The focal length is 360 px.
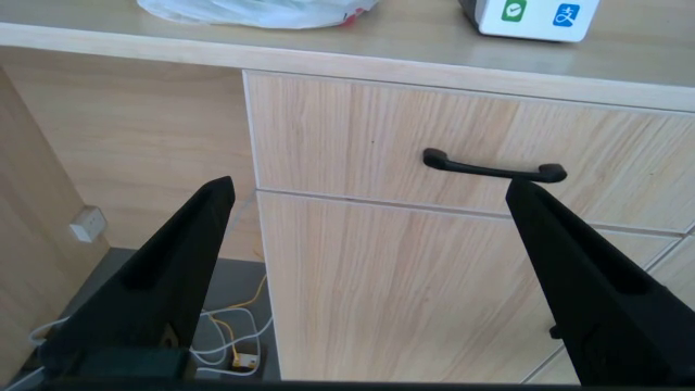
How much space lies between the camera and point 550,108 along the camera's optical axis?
0.308 metres

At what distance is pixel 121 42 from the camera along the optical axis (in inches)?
11.68

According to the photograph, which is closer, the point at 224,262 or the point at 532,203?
the point at 532,203

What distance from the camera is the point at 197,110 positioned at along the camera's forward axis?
0.935 m

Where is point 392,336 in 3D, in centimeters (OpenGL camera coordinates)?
(7.6, -21.9, -59.1)

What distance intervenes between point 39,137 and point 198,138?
0.448 meters

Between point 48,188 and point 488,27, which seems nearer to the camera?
point 488,27

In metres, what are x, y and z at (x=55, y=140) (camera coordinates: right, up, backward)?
(-0.832, 0.178, -1.034)

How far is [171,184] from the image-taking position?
111.5 cm

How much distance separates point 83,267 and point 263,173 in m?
1.192

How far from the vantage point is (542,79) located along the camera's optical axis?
0.284 metres

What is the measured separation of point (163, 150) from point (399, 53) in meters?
0.930

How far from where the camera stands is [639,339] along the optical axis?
0.071 metres

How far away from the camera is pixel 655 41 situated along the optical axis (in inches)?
13.28

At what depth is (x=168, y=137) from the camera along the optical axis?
997mm

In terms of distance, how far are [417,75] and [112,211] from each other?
126.2cm

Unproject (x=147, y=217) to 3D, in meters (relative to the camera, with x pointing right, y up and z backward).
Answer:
(-0.678, -0.052, -1.228)

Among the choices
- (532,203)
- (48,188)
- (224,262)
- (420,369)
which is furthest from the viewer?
(224,262)

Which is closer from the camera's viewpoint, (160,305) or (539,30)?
(160,305)

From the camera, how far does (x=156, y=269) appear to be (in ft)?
0.280

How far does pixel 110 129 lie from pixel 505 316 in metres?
1.066

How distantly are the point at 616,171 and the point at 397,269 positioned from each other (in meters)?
0.259

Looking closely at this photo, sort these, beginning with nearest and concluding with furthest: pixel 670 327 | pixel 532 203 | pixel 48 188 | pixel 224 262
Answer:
1. pixel 670 327
2. pixel 532 203
3. pixel 48 188
4. pixel 224 262
